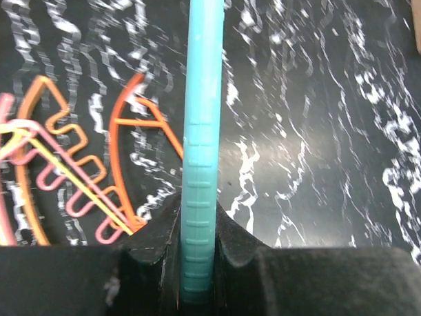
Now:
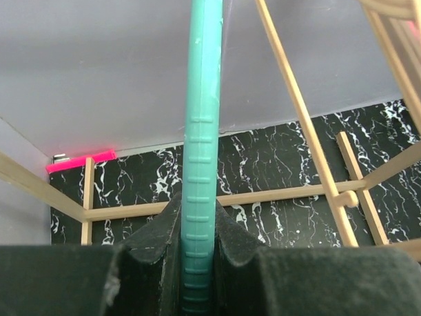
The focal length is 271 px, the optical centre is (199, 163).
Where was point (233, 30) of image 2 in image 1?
out of view
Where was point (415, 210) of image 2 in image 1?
out of view
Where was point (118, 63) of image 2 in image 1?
out of view
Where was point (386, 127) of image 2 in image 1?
out of view
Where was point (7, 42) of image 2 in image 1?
out of view
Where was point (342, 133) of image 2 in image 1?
out of view
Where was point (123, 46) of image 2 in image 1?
out of view
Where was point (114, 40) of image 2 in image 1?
out of view
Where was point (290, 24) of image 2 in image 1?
out of view
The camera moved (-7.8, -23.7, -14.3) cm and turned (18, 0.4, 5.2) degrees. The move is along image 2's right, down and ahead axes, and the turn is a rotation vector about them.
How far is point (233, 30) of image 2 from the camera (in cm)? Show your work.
Same point in image 1: out of view, so can't triangulate
Depth ≈ 42.4 cm
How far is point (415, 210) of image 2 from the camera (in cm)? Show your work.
Same point in image 1: out of view, so can't triangulate
Depth ≈ 58.0 cm
